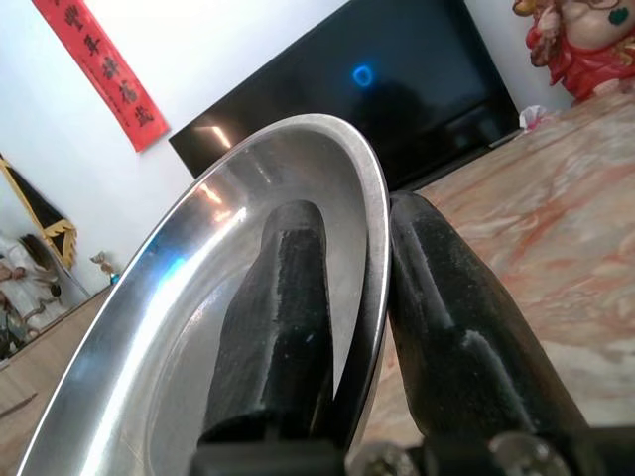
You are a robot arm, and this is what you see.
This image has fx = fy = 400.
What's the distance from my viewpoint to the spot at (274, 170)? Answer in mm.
178mm
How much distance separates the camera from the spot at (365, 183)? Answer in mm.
98mm
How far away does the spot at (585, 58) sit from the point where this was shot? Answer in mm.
1009mm
